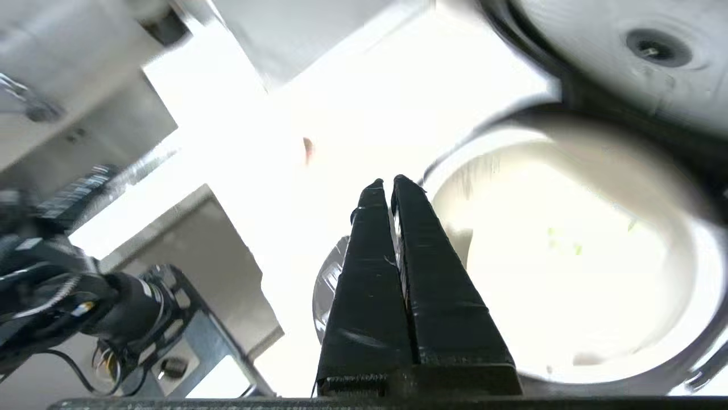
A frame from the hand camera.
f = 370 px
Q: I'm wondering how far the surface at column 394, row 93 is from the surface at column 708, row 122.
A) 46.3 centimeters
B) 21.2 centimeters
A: A) 46.3 centimeters
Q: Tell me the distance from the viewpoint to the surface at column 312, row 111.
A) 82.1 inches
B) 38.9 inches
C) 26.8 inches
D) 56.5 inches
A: C) 26.8 inches
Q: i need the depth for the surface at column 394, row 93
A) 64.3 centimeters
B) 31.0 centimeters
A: A) 64.3 centimeters
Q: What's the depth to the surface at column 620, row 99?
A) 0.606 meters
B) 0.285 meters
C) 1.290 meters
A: B) 0.285 meters
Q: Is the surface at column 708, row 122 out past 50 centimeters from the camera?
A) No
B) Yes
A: A) No
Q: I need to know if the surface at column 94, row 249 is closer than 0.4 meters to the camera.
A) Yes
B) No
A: B) No
